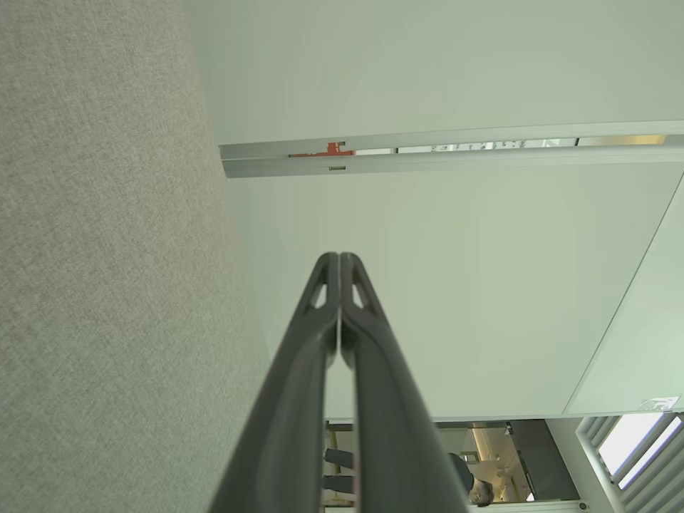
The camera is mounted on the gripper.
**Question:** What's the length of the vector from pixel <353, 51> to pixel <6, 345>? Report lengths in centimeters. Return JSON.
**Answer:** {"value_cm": 63.6}

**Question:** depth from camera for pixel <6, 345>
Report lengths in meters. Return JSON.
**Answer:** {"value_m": 0.138}

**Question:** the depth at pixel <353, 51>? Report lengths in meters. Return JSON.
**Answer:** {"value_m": 0.603}

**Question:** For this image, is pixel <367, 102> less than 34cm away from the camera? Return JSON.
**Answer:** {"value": false}

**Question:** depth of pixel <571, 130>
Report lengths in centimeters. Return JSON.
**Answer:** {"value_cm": 68.2}

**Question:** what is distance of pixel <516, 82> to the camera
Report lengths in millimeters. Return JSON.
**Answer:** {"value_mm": 627}

